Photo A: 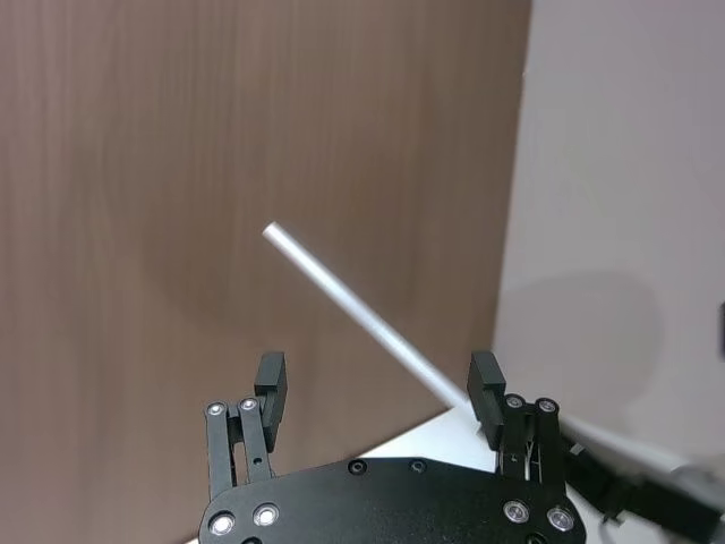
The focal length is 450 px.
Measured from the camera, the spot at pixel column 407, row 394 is 0.66 metres away.
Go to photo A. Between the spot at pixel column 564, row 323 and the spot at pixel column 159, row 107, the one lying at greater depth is the spot at pixel column 564, row 323.
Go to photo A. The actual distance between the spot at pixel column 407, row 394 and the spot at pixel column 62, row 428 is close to 0.44 metres.
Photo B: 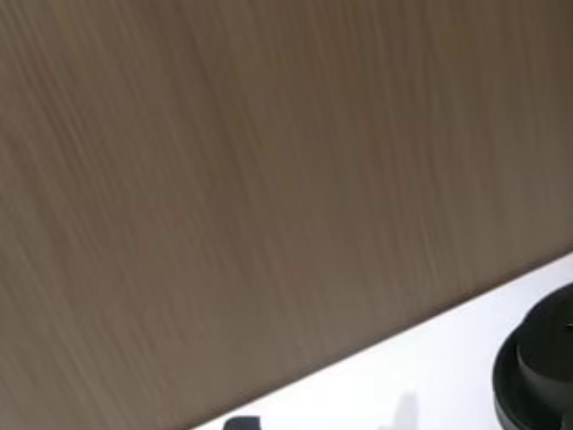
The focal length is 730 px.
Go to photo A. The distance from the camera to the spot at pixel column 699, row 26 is 0.60 metres.
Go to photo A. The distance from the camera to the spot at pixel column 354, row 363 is 0.56 metres.
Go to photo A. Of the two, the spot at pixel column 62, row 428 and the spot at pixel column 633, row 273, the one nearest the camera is the spot at pixel column 62, row 428.
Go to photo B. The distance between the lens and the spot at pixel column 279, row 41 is 0.35 metres.
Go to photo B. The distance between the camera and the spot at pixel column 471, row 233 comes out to 0.41 metres.
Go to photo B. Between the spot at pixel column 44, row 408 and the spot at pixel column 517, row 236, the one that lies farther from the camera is the spot at pixel column 517, row 236.
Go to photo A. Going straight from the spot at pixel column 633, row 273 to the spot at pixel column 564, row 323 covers 0.13 metres.
